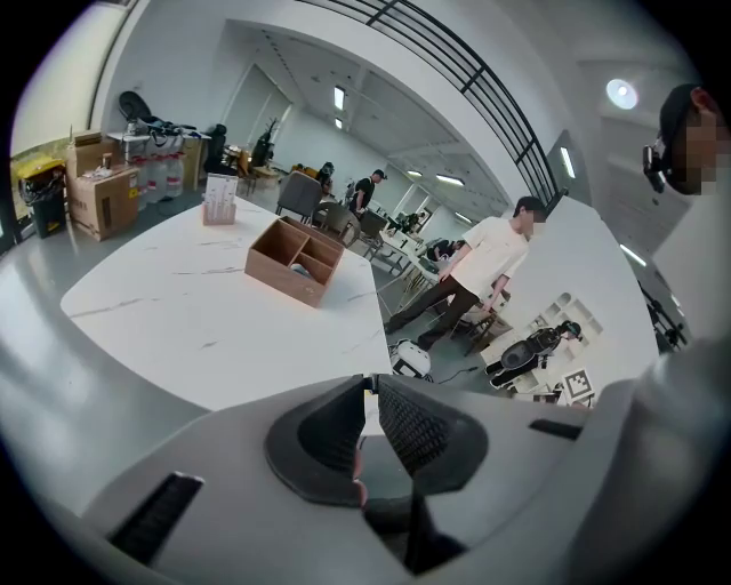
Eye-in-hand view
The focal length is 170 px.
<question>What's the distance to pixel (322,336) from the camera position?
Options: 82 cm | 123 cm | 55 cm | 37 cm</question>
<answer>37 cm</answer>
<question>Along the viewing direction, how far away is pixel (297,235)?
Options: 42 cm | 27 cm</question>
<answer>42 cm</answer>
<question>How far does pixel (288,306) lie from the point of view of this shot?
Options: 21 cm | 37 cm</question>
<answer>37 cm</answer>
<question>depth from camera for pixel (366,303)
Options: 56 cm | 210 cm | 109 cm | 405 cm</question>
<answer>56 cm</answer>
